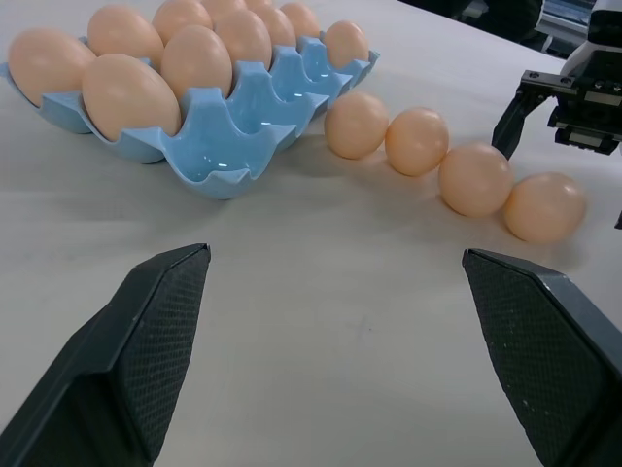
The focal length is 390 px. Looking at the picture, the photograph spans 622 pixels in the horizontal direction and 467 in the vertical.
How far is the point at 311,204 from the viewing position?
0.20 metres

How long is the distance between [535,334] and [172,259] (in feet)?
0.24

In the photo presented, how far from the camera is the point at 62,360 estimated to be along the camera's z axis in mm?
58

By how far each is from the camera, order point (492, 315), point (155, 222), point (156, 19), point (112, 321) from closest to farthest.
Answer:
point (112, 321) < point (492, 315) < point (155, 222) < point (156, 19)

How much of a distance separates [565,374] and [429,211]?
0.16m

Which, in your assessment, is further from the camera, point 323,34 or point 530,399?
point 323,34

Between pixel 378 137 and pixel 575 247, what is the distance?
0.13 meters

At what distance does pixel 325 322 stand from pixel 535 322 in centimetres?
8.6

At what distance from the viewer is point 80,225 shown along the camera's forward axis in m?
0.17

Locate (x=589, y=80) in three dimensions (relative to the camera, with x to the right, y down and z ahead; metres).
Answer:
(0.173, -0.096, 0.233)

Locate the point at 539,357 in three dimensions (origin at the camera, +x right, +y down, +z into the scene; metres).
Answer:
(0.043, 0.023, 0.071)

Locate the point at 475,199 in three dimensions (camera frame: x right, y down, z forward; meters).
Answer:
(0.092, -0.020, 0.212)

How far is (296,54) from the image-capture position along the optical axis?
0.858 feet

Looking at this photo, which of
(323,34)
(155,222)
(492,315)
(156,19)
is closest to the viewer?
(492,315)

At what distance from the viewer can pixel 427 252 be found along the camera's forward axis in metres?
0.19

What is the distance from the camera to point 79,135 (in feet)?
0.69

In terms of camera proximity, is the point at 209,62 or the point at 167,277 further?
the point at 209,62

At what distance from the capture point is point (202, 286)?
0.324 feet

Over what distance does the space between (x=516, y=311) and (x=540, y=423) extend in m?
0.02

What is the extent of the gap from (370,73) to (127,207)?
27.1 cm

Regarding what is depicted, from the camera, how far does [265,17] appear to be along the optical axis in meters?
0.28

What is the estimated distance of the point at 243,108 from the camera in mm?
222
